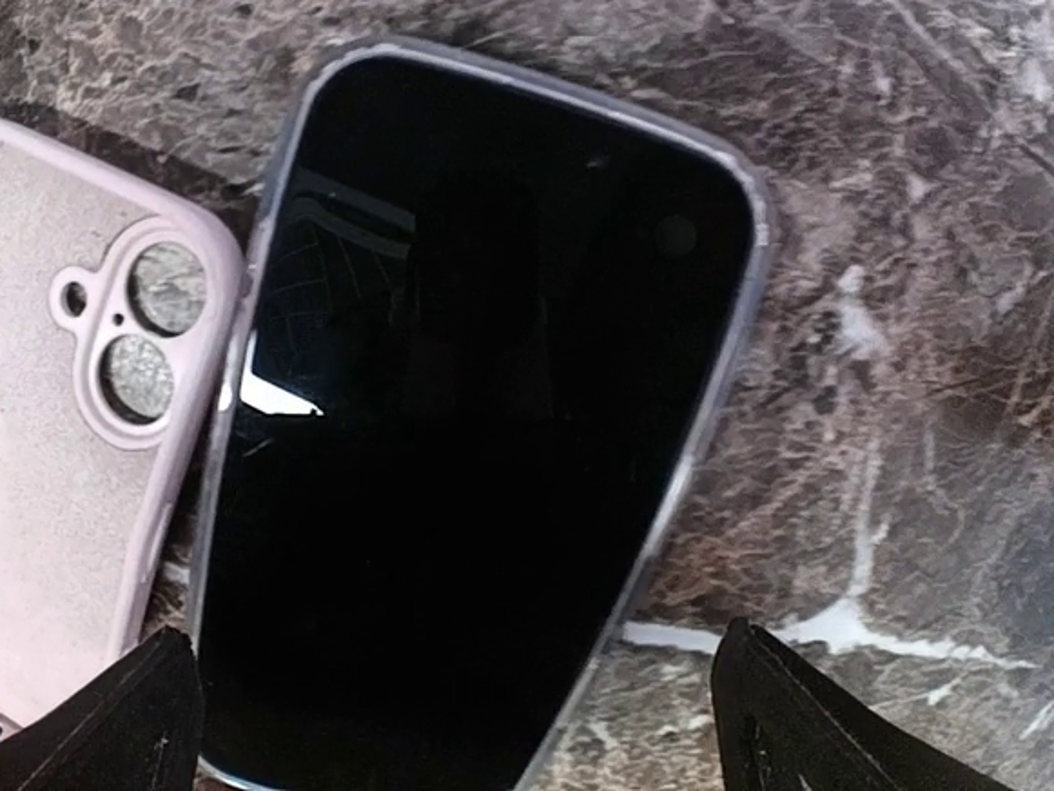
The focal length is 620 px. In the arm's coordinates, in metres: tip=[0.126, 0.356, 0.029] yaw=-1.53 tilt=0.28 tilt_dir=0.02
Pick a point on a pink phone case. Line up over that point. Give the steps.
Pink phone case: at (31, 501)
Where the gripper would land: (458, 642)
Error right in the picture ≈ -0.090 m
Error up in the picture ≈ 0.020 m
Picture right, in the arm's axes = (cos(yaw), sin(yaw)) = (cos(-1.53), sin(-1.53)) = (0.041, -0.999)
Picture up, in the arm's axes = (-sin(yaw), cos(yaw)) = (0.999, 0.041)
Move = error right * picture right + error up * picture up = -0.090 * (0.041, -0.999) + 0.020 * (0.999, 0.041) = (0.016, 0.091) m
New position = tip + move = (0.126, 0.356) + (0.016, 0.091) = (0.142, 0.447) m
Length of the move = sqrt(0.016^2 + 0.091^2) = 0.092 m
Lined up before the move (within 0.02 m)? 0.092 >= 0.02, so no
